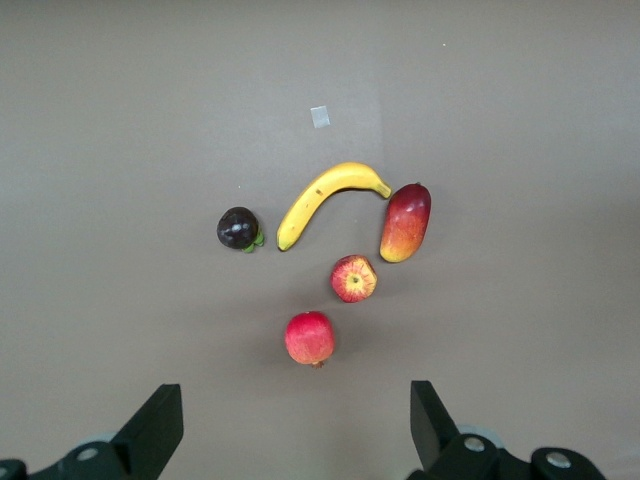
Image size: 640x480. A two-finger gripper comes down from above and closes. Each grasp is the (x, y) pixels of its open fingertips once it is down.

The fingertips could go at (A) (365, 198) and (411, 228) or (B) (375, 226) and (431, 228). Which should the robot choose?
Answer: B

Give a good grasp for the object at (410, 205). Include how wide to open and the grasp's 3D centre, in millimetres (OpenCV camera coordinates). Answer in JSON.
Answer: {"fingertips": [[378, 218], [430, 227]], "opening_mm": 81, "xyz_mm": [123, -32, 585]}

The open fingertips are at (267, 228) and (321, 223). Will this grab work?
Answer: Yes

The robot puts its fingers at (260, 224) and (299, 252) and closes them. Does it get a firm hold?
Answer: No

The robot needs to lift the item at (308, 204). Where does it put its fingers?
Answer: [[311, 172], [328, 206]]

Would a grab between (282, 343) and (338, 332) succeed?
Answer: Yes

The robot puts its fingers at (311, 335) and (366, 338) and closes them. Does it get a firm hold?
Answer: No

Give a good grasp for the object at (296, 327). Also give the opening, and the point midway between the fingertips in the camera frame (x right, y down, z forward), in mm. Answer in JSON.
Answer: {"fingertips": [[280, 335], [339, 336]], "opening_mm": 90, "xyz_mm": [-20, 140, 594]}

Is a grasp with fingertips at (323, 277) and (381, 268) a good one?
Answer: Yes

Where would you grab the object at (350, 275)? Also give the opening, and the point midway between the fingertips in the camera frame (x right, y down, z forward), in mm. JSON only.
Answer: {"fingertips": [[326, 287], [377, 263]], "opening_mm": 85, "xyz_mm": [44, 48, 585]}

